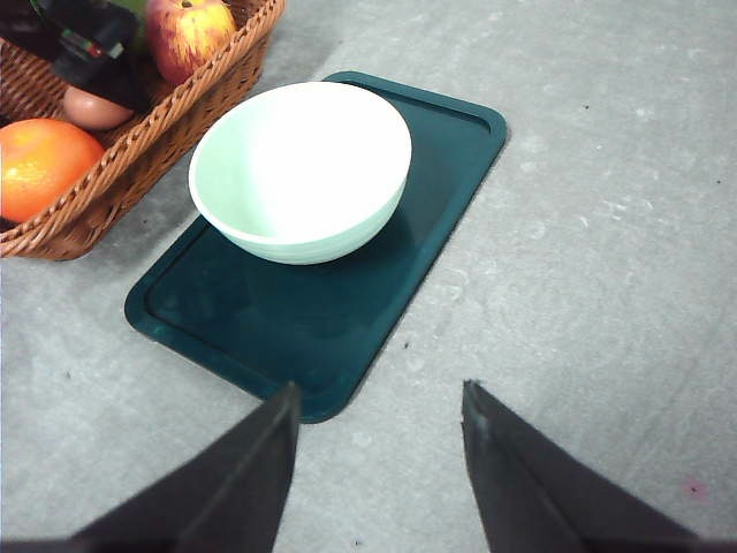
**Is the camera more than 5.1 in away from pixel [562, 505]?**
no

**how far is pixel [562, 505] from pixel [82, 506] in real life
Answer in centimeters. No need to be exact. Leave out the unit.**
28

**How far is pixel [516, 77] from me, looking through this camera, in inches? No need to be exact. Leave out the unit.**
17

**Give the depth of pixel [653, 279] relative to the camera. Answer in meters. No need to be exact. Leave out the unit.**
0.31

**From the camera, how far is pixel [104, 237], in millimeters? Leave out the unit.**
376

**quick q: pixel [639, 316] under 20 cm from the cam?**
no

